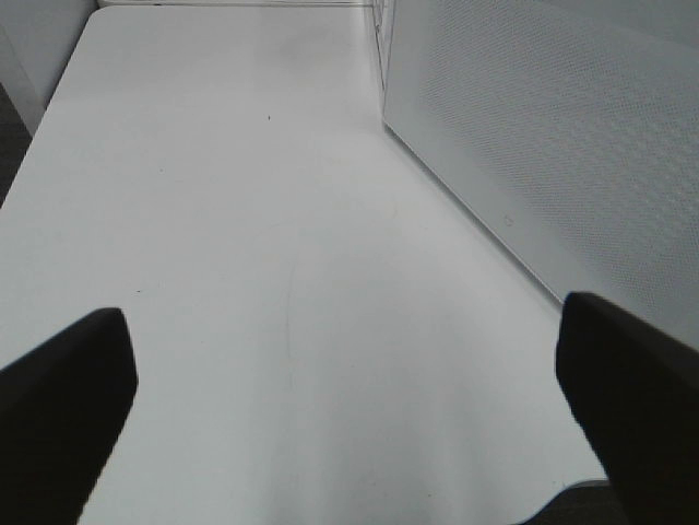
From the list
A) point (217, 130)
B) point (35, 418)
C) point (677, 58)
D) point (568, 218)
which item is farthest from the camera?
point (217, 130)

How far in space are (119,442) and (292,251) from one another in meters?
0.184

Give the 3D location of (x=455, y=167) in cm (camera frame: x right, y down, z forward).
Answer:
(9.3, -6.1, 46.3)

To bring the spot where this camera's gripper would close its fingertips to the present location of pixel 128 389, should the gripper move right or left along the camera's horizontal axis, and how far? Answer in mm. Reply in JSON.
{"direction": "left", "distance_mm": 47}

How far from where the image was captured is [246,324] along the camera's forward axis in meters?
0.401

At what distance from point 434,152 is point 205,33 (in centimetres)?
34.2

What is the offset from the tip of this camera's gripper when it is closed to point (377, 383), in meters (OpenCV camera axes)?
(0.021, 0.068, 0.253)

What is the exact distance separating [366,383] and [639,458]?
0.938 feet

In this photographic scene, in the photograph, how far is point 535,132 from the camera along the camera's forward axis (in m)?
0.365

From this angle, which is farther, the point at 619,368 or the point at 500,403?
the point at 500,403

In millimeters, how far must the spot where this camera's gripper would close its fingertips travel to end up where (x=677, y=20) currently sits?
247

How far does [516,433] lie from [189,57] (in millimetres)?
515

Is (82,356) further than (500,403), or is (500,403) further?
(500,403)

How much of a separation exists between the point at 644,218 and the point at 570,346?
0.764 feet

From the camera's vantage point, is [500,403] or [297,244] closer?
[500,403]

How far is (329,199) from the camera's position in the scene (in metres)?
0.484

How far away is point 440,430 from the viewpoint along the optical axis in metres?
0.355

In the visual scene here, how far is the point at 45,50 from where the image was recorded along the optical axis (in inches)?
22.22

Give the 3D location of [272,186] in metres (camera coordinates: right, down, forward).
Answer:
(-0.069, -0.048, 0.492)

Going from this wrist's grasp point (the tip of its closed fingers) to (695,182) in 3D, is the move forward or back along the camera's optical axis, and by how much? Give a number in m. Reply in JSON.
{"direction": "forward", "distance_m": 0.158}

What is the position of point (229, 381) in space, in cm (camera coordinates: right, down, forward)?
(-8.1, 9.8, 37.2)

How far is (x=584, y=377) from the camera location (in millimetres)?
113

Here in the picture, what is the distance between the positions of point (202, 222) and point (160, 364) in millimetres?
132

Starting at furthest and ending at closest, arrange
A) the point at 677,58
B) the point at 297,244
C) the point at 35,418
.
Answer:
the point at 297,244, the point at 677,58, the point at 35,418

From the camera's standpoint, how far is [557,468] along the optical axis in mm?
343

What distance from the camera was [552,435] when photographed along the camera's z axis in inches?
14.00

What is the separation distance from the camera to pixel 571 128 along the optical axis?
0.337 metres
